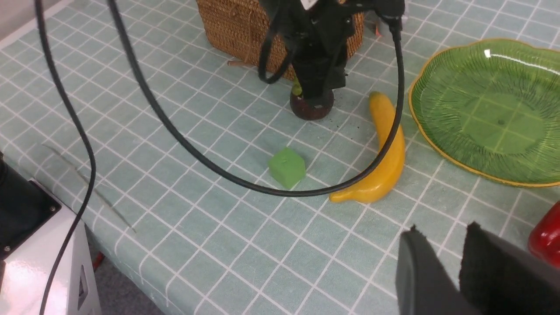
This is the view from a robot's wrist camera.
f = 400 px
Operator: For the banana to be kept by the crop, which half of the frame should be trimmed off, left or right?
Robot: left
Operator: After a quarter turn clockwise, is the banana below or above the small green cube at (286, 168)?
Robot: below
